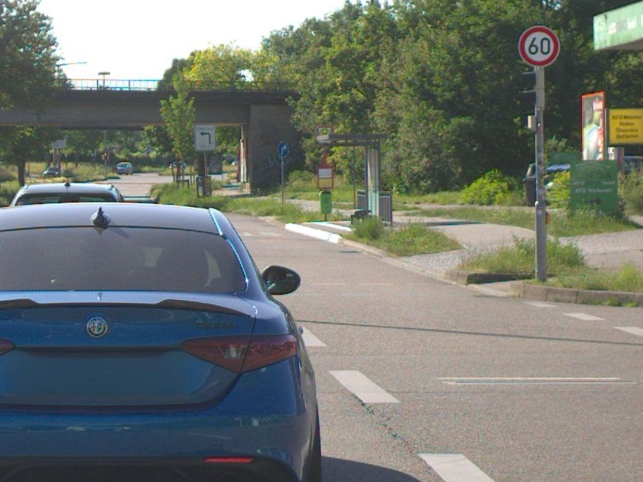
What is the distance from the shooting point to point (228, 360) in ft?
31.1

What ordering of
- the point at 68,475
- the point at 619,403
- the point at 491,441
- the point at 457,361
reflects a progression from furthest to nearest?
1. the point at 457,361
2. the point at 619,403
3. the point at 491,441
4. the point at 68,475

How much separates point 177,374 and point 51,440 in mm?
533

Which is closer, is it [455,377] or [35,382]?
[35,382]

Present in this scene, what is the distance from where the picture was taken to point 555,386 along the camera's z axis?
1839cm

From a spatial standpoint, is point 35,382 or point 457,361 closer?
point 35,382

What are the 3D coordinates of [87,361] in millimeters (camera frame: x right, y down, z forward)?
(-888, 453, 9424)

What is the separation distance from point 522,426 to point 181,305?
6158 mm

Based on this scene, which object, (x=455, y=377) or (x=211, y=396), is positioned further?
(x=455, y=377)

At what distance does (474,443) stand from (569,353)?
7351 mm

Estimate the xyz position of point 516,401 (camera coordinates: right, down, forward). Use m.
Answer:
(1.33, 1.09, 17.13)

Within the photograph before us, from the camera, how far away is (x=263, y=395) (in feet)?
31.3

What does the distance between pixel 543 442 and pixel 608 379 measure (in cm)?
471

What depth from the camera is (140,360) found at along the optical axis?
9423 millimetres

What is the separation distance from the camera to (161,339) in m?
9.42

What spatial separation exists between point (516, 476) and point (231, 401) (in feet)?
12.5

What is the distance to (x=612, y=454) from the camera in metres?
14.2

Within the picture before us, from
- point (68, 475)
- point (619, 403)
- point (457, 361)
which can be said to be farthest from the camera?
point (457, 361)

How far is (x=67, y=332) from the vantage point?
30.8 ft

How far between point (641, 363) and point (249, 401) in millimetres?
11569

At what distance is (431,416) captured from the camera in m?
16.0

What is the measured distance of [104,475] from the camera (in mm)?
9321

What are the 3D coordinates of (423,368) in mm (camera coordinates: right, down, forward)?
(825, 1023, 20208)
